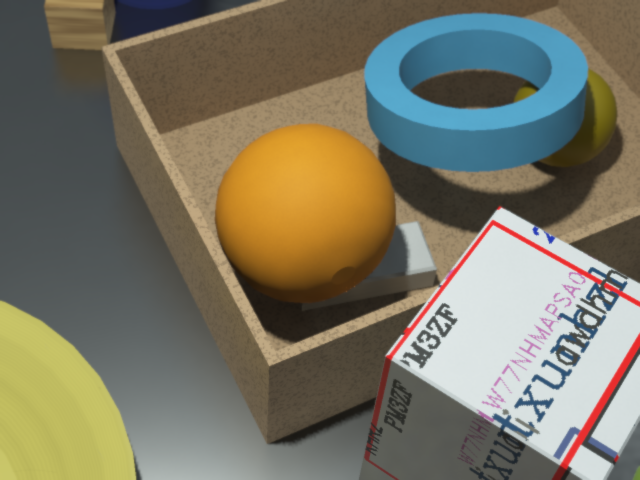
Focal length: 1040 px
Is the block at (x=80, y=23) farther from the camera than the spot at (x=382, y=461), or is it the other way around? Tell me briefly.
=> The block at (x=80, y=23), it's more distant.
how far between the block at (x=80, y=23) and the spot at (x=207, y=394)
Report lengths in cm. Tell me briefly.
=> About 24.5 centimetres, straight-line.
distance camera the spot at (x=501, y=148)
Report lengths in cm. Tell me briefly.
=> The spot at (x=501, y=148) sits about 48.7 centimetres away.
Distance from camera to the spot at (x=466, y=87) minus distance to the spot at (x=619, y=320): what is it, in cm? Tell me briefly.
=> Approximately 32.2 centimetres.
